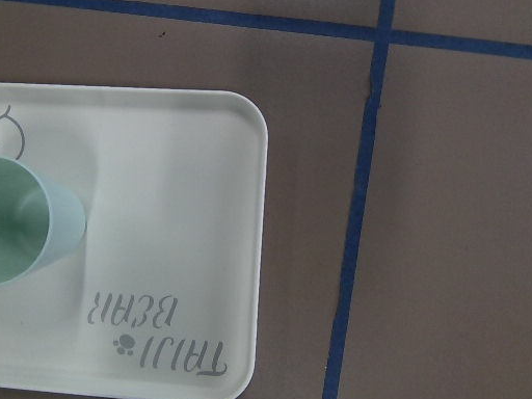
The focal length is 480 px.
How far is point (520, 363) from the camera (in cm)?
33.2
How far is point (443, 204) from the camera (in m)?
0.339
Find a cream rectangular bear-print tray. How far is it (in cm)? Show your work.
Location: (144, 316)
Edges: (66, 392), (78, 86)
Size in pixels = √((78 - 66)² + (392 - 86)²) = 306 px
Real size ≈ 22.4 cm
Depth = focal length · real size / size in pixels = 480 · 22.4 / 306 = 35.1 cm
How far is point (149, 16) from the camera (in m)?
0.358
